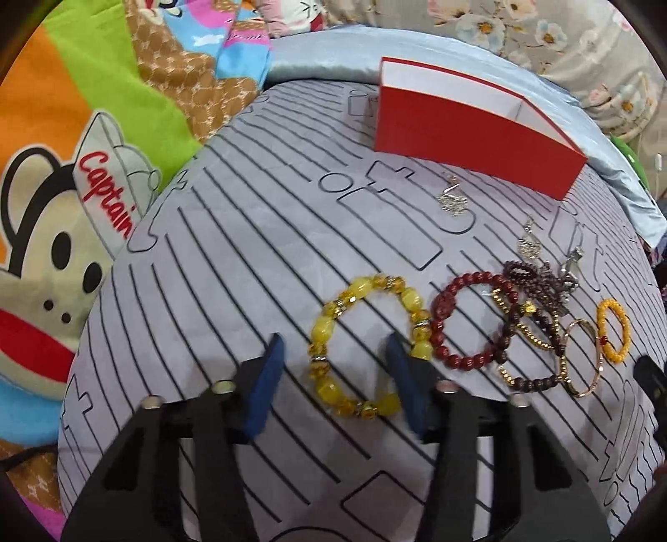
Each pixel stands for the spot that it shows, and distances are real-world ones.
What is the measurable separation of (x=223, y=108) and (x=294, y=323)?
350 millimetres

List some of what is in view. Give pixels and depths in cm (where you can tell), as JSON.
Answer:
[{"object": "chunky yellow bead bracelet", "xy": [369, 346]}, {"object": "red bead bracelet", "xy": [467, 321]}, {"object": "box", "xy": [475, 138], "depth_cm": 17.8}, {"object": "gold bangle", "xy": [583, 359]}, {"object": "orange bead bracelet", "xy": [613, 336]}, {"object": "dark bead bracelet", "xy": [529, 355]}]

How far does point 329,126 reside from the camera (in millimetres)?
242

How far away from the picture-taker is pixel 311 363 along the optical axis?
12.0 centimetres

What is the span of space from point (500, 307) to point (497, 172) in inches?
5.76

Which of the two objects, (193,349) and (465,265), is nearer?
(193,349)

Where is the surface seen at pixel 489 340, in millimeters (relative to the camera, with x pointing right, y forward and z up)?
(90, 125, -40)

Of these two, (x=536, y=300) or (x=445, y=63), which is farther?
(x=445, y=63)

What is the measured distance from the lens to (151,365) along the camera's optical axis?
0.112m

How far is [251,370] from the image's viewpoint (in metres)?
0.086

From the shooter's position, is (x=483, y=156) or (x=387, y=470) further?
(x=483, y=156)

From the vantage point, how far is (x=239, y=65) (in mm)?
305

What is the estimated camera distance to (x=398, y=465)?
92mm

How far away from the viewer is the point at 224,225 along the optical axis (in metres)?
0.164

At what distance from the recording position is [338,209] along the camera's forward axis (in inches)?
6.82

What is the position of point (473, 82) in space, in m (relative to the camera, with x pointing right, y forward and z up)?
(0.201, 0.252, 0.271)

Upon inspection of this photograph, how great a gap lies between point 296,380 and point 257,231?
9.7cm

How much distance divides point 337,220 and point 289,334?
0.081 meters
